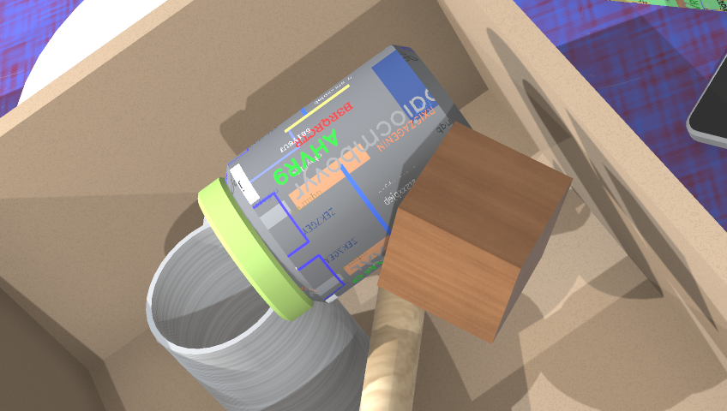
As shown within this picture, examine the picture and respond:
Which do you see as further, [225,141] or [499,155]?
[225,141]

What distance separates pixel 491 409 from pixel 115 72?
0.814ft

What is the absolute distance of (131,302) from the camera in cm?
92.2

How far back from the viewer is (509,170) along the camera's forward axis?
2.171 feet

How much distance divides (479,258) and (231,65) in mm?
257

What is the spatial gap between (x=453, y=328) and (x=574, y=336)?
67mm

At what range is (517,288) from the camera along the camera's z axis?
663mm

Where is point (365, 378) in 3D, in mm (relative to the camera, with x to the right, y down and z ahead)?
(1, 82, 794)

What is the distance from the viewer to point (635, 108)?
0.886 metres

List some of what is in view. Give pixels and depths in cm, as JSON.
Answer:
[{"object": "cube", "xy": [472, 231], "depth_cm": 64.0}]

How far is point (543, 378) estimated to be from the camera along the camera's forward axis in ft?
2.648

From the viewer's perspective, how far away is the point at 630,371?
2.587 feet

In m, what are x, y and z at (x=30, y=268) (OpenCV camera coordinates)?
(-0.175, 0.033, 0.878)

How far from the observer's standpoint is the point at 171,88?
845mm

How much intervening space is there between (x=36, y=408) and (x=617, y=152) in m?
0.314

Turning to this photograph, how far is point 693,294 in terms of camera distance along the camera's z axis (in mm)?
692

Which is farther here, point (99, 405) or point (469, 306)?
point (99, 405)
